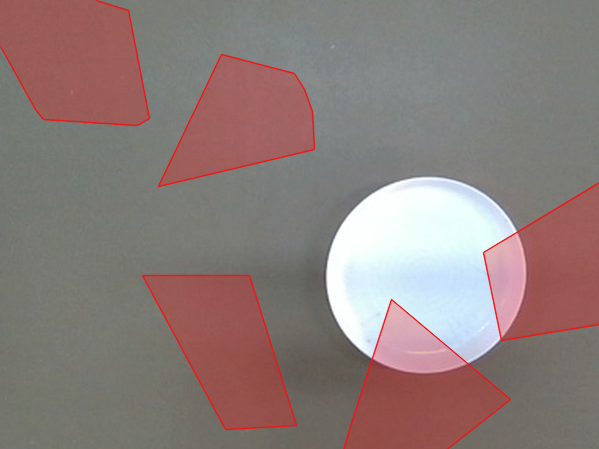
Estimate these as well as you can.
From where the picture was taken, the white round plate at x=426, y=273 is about 554mm away.
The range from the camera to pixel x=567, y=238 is 546mm.
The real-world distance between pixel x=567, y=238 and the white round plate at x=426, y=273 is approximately 138mm.
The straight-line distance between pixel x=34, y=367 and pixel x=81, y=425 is 73mm.
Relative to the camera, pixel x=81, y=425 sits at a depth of 604mm.
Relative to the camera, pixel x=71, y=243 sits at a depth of 590mm.
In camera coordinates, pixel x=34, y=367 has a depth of 604mm.
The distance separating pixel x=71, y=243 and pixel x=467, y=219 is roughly 375mm.
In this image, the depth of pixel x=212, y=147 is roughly 570mm.
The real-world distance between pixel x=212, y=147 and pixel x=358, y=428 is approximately 307mm.
